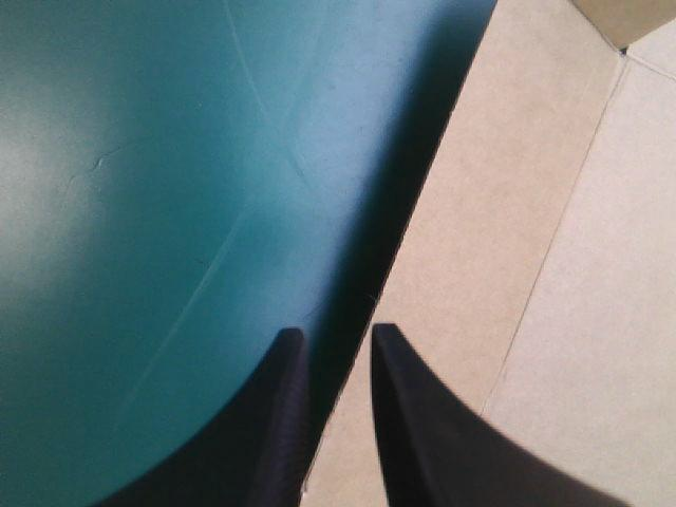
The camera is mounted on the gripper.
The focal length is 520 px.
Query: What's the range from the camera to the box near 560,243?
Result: The range from the camera to the box near 560,243 is 26.1 centimetres.
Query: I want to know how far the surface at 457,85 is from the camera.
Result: The surface at 457,85 is at a depth of 24.1 centimetres.
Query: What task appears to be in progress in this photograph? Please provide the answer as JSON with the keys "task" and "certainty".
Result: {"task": "positioning the gripper at the edge of a piece of cardboard, possibly to grasp or move it", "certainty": "low"}
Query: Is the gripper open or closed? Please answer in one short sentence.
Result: The gripper is partly open, with a gap between its fingertips.
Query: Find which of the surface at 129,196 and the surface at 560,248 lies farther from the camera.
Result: Between the surface at 129,196 and the surface at 560,248, the greater distance from the camera belongs to the surface at 560,248.
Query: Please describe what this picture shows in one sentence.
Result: The picture shows two dark, blurred gripper fingers in front of the edge of a brown cardboard structure, which lies beside a scratched teal surface.
